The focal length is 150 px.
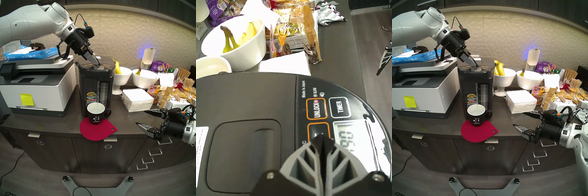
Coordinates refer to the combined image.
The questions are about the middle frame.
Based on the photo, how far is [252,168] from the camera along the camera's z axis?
0.364ft

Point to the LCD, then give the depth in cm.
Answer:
(349, 138), 11.3 cm

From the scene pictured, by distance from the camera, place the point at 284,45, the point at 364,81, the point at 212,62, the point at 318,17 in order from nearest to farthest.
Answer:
the point at 212,62
the point at 284,45
the point at 318,17
the point at 364,81

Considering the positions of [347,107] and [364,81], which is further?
[364,81]

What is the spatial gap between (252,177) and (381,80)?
168.3 centimetres

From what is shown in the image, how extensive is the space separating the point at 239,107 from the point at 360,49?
6.382 feet

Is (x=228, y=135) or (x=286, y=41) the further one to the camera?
(x=286, y=41)

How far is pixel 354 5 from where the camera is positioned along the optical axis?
2.190 meters

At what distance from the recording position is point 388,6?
83.29 inches

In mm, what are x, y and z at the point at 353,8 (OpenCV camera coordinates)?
(913, -1462, 2231)

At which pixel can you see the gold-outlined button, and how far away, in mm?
(317,132), 119 mm

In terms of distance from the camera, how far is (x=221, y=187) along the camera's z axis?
0.107 m

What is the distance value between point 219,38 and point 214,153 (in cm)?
54.7

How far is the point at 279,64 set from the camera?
1.699 feet

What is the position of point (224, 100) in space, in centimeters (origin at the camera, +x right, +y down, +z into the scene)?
(-6.9, 0.2, 15.5)

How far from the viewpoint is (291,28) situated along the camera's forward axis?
2.115 feet

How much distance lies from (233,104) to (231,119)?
17 millimetres

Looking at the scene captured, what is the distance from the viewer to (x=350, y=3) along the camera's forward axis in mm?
2161

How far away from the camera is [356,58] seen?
0.595 m
